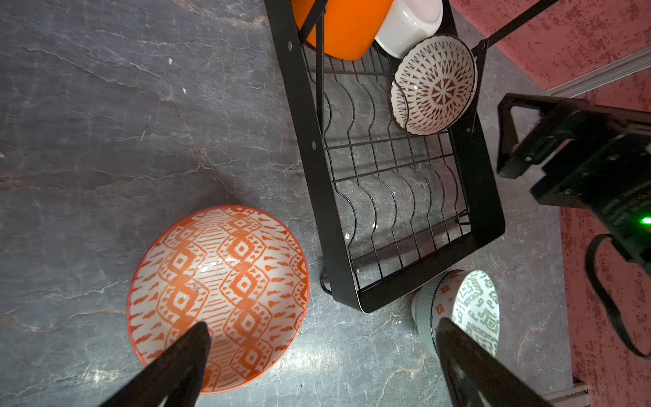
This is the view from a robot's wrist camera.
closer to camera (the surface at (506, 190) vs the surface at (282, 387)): The surface at (282, 387).
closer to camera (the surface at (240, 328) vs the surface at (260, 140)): The surface at (240, 328).
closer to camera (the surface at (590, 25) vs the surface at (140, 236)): The surface at (140, 236).
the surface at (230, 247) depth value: 20.2cm.
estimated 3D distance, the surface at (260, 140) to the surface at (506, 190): 51.9cm.
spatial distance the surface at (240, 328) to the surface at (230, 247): 6.4cm.
